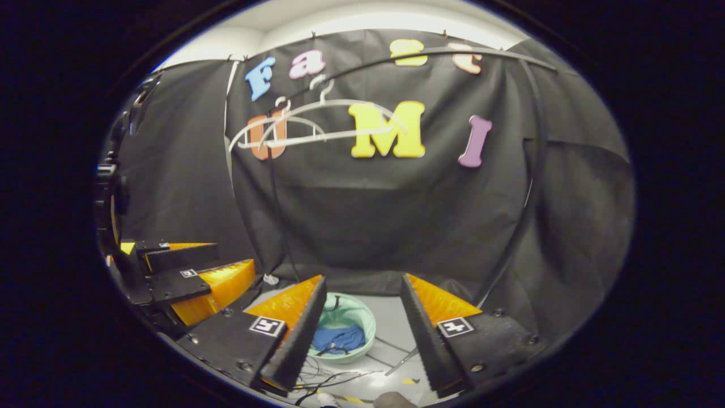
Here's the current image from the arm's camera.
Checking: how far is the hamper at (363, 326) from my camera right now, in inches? 22.9 inches
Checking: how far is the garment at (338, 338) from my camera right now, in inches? 22.0 inches
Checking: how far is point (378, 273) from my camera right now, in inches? 43.8 inches
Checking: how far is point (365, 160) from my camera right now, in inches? 31.5 inches
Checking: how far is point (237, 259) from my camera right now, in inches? 37.4 inches
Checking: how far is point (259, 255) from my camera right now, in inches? 42.9 inches
